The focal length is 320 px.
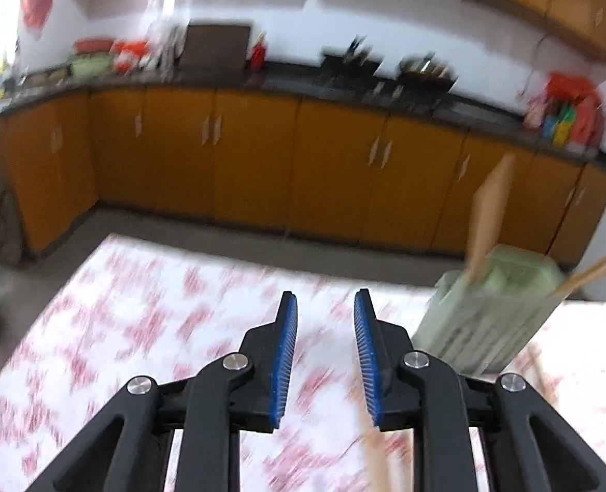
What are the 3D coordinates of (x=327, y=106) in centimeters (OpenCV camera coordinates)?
(9.7, -57.3, 122.6)

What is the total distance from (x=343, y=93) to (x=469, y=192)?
0.755 meters

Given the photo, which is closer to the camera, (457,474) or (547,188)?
(457,474)

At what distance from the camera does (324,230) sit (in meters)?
1.562

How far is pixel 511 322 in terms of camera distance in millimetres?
257

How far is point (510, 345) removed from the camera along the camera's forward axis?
281 millimetres

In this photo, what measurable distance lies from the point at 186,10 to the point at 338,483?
7.121 feet

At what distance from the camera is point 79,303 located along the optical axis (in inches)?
13.03

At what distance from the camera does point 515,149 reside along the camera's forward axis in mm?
1216

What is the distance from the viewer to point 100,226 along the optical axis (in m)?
1.487

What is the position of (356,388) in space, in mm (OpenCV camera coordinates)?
(53, 150, 308)

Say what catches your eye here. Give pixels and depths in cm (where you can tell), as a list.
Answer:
- single wooden chopstick (382, 479): 22.2 cm
- bench (146, 324): 33.5 cm
- flat wooden spatula (488, 215)

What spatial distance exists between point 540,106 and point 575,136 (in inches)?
12.05

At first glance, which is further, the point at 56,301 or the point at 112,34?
the point at 112,34

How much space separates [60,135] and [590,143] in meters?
2.922

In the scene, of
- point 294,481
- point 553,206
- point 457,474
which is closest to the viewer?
point 457,474

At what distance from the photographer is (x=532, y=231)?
143.1 cm

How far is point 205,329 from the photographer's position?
1.138 feet
